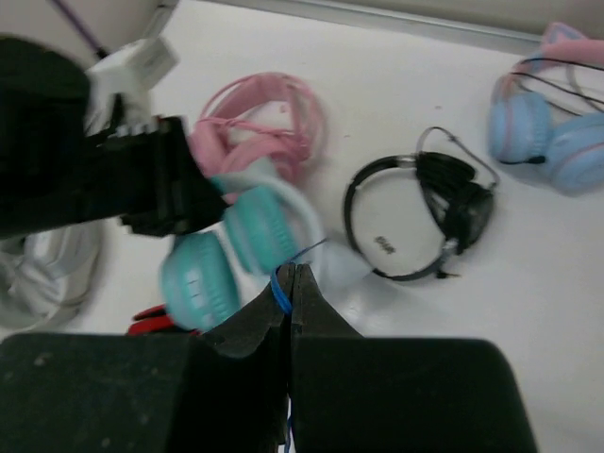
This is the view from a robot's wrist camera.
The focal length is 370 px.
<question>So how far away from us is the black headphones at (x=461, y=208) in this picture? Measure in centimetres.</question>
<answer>Around 39.4 cm.</answer>
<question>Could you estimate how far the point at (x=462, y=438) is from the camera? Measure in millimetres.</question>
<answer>29 mm from the camera.</answer>
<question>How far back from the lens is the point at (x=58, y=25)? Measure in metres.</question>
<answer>Around 0.626 m.</answer>
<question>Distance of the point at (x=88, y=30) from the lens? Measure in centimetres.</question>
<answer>About 66.7 cm.</answer>
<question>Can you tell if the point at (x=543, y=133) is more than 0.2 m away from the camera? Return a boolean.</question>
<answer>true</answer>
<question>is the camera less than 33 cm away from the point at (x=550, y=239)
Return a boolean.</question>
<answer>false</answer>
